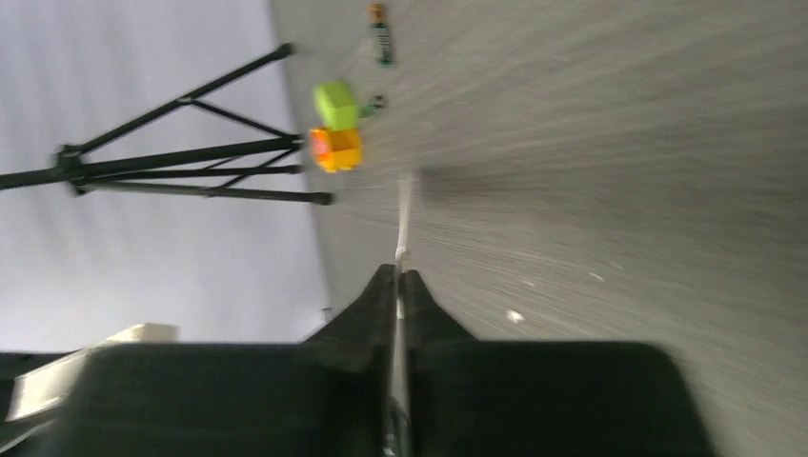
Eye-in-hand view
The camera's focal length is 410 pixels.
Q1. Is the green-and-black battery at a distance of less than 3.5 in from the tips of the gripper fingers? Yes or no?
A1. No

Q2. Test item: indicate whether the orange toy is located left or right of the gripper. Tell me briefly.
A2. Should be left.

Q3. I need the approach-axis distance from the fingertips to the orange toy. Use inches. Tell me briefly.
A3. That'd be 9 in.

